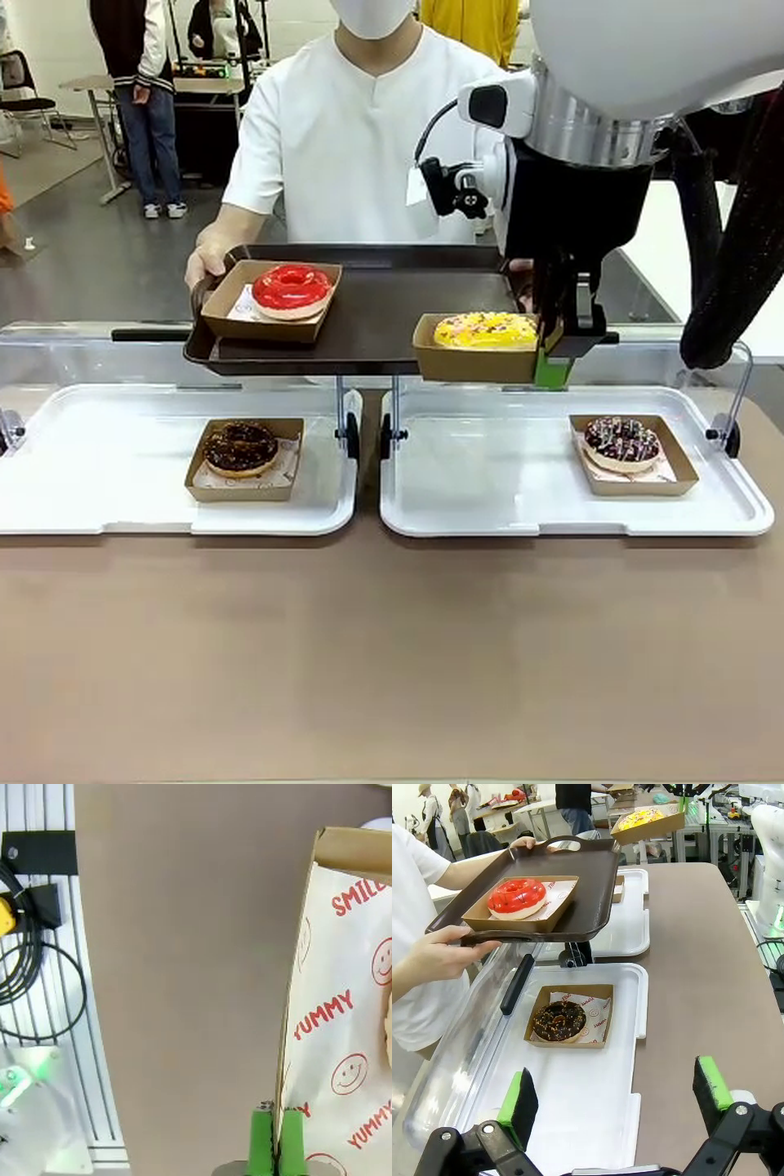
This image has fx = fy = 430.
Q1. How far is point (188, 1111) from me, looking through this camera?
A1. 47.3 cm.

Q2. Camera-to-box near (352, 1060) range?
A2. 15.0 cm.

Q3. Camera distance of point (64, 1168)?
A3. 67.5 cm.

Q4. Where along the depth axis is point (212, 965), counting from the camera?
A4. 42.6 cm.

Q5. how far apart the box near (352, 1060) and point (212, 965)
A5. 28.3 cm.

